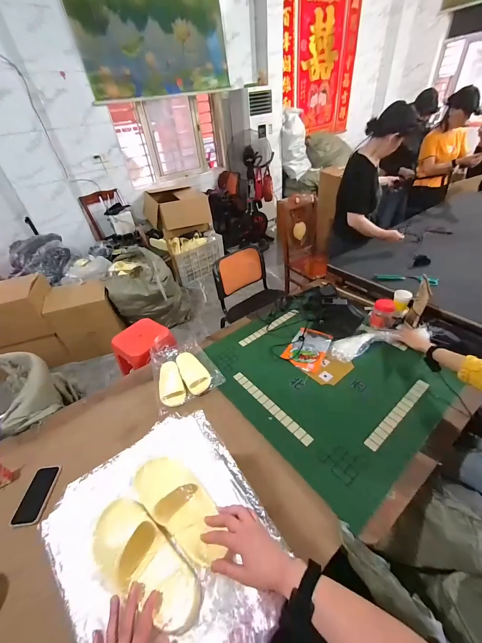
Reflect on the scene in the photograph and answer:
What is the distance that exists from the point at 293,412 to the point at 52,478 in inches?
33.93

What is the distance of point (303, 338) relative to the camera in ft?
4.238

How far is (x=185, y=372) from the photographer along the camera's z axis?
3.809ft

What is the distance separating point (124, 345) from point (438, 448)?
172.7cm

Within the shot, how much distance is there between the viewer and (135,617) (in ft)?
1.366

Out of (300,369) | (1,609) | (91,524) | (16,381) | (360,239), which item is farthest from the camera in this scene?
(360,239)

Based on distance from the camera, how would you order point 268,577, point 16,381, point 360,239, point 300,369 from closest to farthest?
point 268,577
point 300,369
point 16,381
point 360,239

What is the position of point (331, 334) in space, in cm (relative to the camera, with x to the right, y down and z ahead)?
(44.2, 6.6, 126.7)

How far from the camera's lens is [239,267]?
6.581 feet

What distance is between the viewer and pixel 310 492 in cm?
76.2

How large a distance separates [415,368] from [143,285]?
1945 millimetres

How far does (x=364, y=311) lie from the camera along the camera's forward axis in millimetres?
1520

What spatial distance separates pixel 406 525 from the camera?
33.58 inches

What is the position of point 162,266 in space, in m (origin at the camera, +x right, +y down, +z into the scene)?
(-0.683, -0.475, 2.255)

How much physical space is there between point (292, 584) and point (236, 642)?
0.114 metres

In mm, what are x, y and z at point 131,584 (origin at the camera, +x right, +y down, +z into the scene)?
(-185, 445, 439)

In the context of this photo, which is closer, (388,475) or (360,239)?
(388,475)

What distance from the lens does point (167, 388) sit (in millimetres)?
1119

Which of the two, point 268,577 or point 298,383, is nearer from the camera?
point 268,577

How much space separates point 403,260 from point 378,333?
80.4cm

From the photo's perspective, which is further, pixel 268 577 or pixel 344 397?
pixel 344 397

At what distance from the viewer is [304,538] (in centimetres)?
70.7

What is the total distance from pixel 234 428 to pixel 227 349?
457mm
